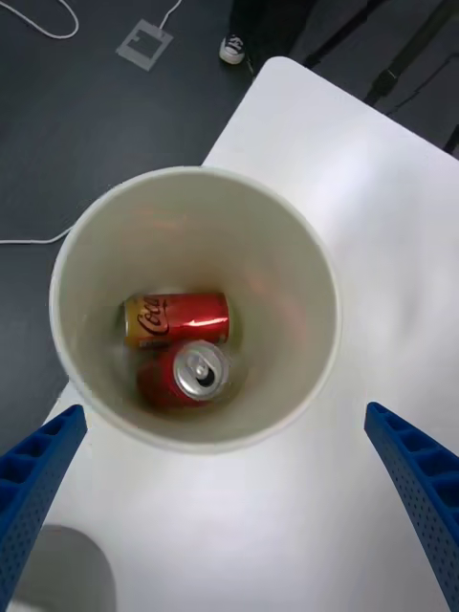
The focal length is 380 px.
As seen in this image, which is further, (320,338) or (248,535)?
(248,535)

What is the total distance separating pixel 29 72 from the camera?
1437mm

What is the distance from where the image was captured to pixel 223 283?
0.45m

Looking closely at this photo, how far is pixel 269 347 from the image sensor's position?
0.40 metres

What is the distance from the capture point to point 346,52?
192.8 centimetres

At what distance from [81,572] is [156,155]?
139.5 centimetres

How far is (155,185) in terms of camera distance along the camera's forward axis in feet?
0.94

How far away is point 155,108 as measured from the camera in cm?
152.1

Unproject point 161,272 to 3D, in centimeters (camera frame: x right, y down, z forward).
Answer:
(-7.7, -4.1, 43.1)

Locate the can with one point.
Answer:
(185, 374)

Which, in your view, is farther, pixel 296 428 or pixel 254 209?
pixel 296 428

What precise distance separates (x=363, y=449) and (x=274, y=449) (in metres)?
0.13

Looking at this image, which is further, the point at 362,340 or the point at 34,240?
the point at 34,240

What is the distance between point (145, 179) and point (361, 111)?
58.0cm

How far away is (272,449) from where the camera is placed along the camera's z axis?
1.572 feet

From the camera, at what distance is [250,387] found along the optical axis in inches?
15.62

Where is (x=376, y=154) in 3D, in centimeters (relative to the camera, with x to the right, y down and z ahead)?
(26.5, -27.4, 66.7)

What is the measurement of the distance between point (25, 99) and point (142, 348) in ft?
4.70
